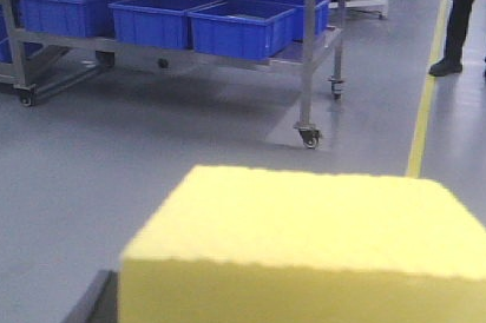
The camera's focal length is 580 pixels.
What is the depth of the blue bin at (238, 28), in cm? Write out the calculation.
Physical size ≈ 45.5 cm
Endpoints: (191, 22), (292, 35)
Size in pixels = √((292 - 191)² + (35 - 22)²) = 102 px
Depth = focal length · physical size / size in pixels = 580 · 45.5 / 102 = 258.7 cm
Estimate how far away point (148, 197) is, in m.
2.119
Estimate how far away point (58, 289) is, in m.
1.647
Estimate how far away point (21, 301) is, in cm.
159.5
